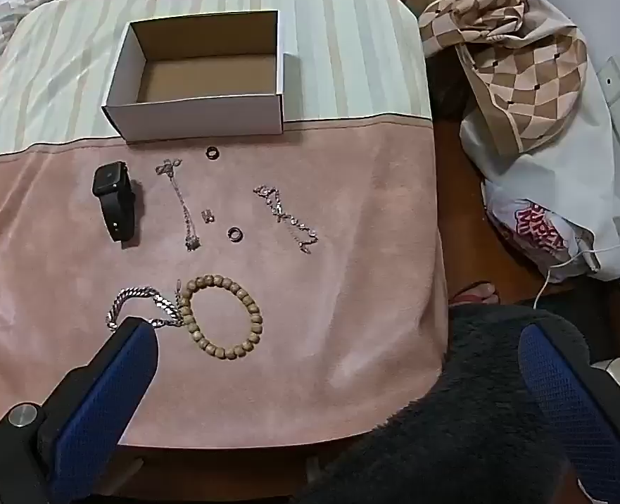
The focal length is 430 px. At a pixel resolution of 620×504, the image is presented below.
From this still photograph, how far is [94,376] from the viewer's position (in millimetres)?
85

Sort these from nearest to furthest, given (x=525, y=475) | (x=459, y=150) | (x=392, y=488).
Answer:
(x=525, y=475) → (x=392, y=488) → (x=459, y=150)

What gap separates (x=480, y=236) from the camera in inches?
34.13

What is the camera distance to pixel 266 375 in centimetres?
37.2

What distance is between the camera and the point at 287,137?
43.9 centimetres

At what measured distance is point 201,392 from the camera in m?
0.367

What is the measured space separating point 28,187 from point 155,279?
7.83 inches

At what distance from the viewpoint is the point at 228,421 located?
0.359 m

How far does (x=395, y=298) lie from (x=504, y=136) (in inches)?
19.36

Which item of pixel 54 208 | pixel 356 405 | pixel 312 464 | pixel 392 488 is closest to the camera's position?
pixel 392 488

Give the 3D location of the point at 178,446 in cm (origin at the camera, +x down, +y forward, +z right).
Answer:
(17.7, 35.1, -11.9)

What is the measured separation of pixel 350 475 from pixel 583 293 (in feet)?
2.594

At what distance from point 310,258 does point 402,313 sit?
98 mm

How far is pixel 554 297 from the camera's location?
0.828 m

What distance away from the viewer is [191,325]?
0.379 meters

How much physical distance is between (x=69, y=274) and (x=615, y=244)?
848mm

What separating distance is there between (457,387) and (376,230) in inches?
6.63

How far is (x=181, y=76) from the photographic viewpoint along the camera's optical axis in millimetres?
459

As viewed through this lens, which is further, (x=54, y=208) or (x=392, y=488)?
(x=54, y=208)

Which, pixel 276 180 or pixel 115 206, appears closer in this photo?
pixel 115 206

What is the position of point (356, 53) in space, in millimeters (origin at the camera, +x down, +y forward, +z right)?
(-233, 473, 53)

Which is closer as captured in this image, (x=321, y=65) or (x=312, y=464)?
(x=321, y=65)

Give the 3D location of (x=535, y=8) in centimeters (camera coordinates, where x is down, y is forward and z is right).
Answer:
(-53.3, 76.0, 50.2)
